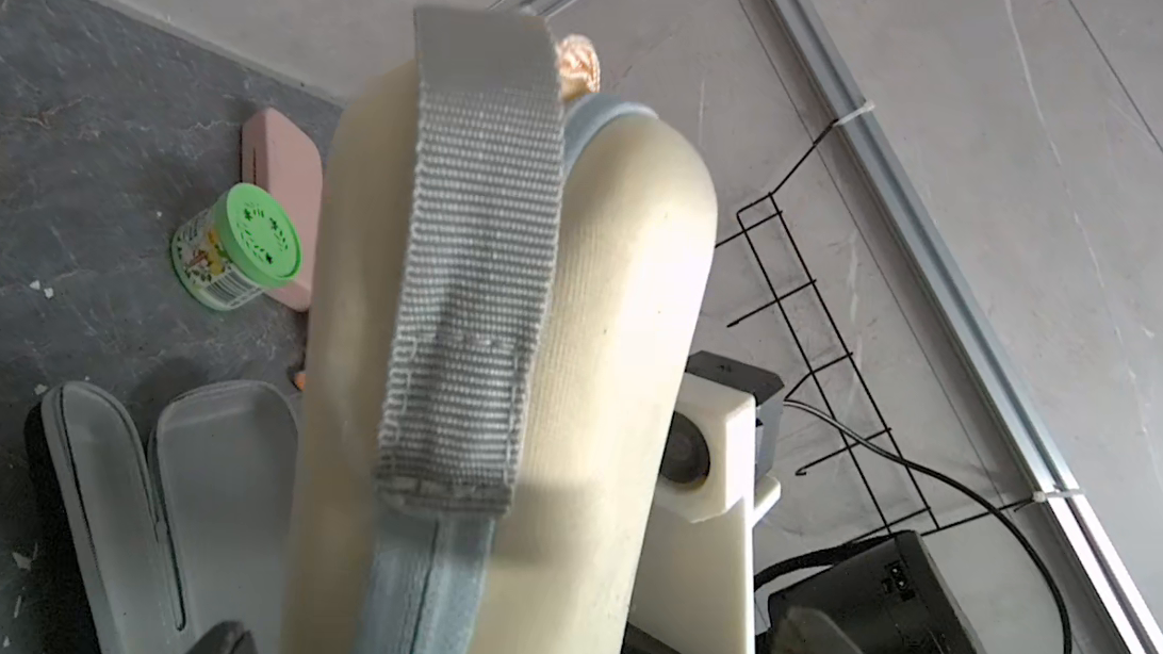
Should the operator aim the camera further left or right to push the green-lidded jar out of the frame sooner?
Right
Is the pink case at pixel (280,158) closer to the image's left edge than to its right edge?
Yes
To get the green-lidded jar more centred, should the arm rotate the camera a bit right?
No
